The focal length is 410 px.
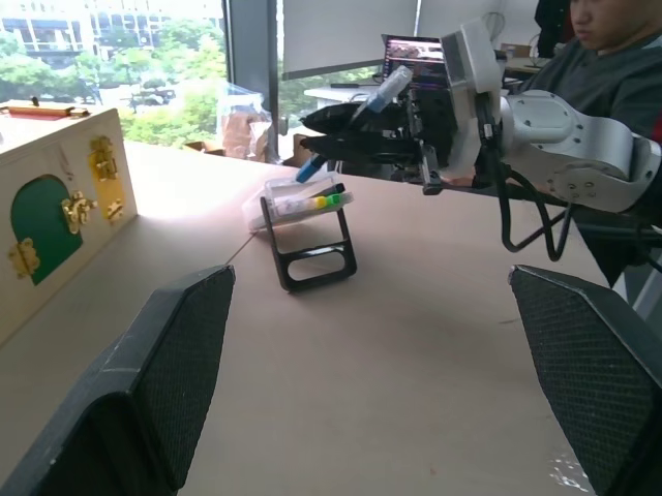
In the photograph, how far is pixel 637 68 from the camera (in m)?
0.811

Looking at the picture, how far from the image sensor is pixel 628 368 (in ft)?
0.204

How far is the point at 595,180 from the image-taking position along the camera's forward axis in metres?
0.296

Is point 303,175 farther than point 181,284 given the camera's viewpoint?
Yes

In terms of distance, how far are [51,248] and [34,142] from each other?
9.2 cm

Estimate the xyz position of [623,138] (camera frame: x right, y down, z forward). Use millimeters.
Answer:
(209, -81, 294)

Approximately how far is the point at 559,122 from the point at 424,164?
10.2 centimetres

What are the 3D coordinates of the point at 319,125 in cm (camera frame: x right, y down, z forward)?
(-1.3, -10.5, 34.2)

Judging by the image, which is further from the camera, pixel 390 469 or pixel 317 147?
pixel 317 147

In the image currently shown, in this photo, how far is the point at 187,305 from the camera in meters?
0.074

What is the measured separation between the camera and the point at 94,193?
0.408m

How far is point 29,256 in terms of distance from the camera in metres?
0.329

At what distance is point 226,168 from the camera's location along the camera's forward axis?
2.108 feet

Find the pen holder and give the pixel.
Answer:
[307,224]

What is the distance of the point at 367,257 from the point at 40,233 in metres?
0.297

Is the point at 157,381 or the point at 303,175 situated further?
the point at 303,175

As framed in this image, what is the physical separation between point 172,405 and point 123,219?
0.463 m

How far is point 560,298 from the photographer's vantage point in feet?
0.265
